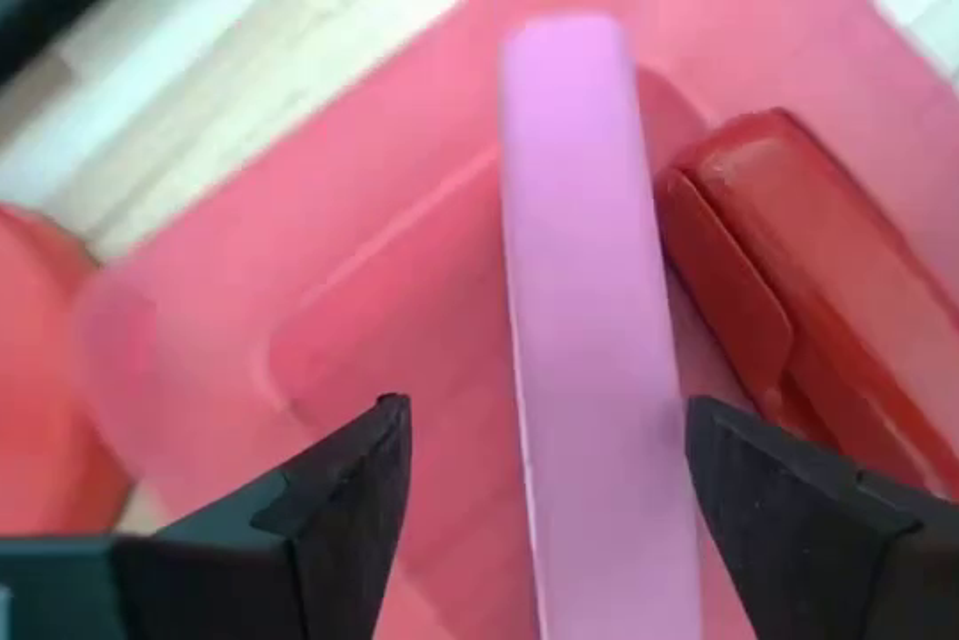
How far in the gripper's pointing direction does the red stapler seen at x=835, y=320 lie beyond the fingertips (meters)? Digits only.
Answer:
0.022
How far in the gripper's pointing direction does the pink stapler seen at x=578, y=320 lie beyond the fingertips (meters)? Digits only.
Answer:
0.011
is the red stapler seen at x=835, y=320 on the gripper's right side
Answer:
yes
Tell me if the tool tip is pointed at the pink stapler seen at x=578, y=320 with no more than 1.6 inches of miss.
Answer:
yes
